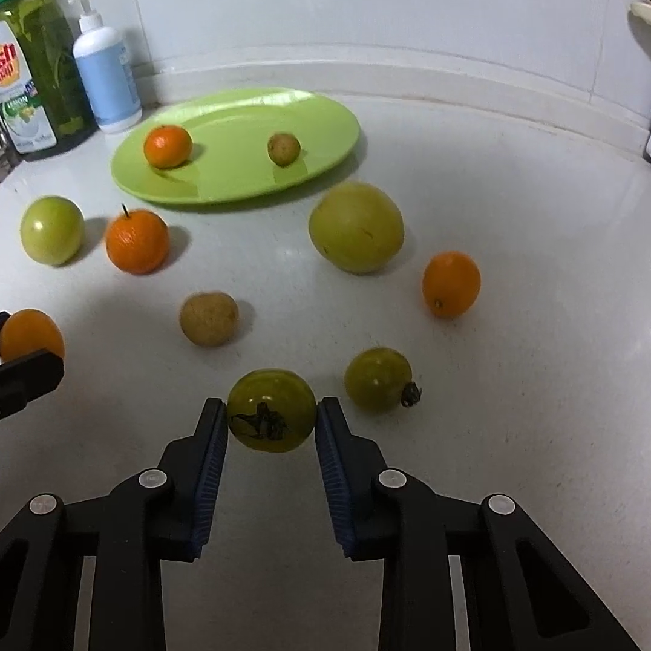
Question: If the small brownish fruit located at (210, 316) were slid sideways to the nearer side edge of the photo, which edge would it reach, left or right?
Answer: Left

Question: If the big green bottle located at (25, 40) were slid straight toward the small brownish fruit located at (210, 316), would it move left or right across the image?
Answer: Right

